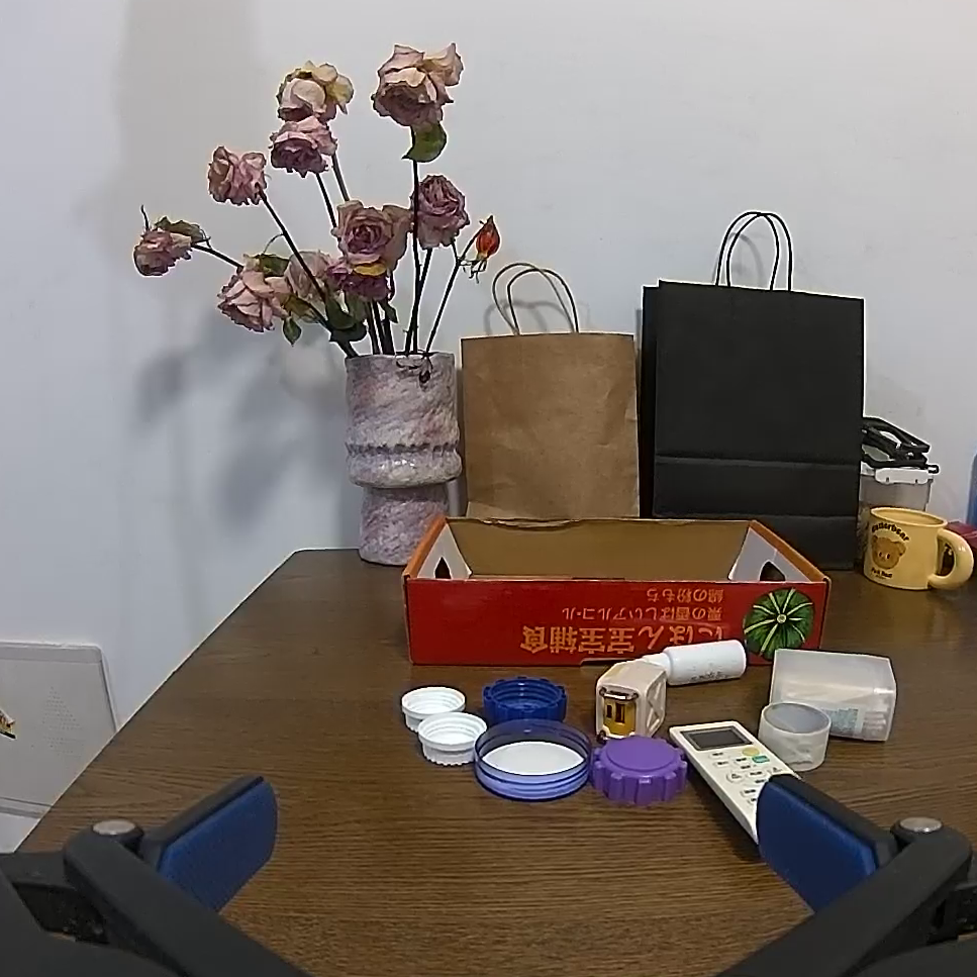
Operator: To reach the dark blue cap at column 523, row 700, does the black bag at column 751, row 417 need to go left or right, judging by the image?
Robot: left
Operator: Against the white bottle at column 700, row 665, is the blue lid at column 533, row 758 positioned right or left in this shot?
Robot: left
Operator: Right or left? Which way must the purple cap at column 640, row 771 be moved for it to appear horizontally centred in the photo?
Robot: left
Operator: what move in the camera's directions, left/right, up/down and forward/back, gets the blue lid at column 533, row 758 to where the red cardboard box at column 614, row 619 is? Give it in metres.
Robot: 0.064 right, 0.076 up, 0.136 forward
Operator: Horizontal direction for moving the yellow mug at column 912, row 549 to the black bag at column 751, row 417? (left/right)
Robot: left
Operator: Horizontally in the image, is the yellow mug at column 912, row 549 on the left or the right of the brown bag at column 549, row 427?
Robot: right
Operator: Robot gripper fingers open to 0.03 m: is the purple cap at column 640, row 771 too wide to fit between them?
Robot: Yes
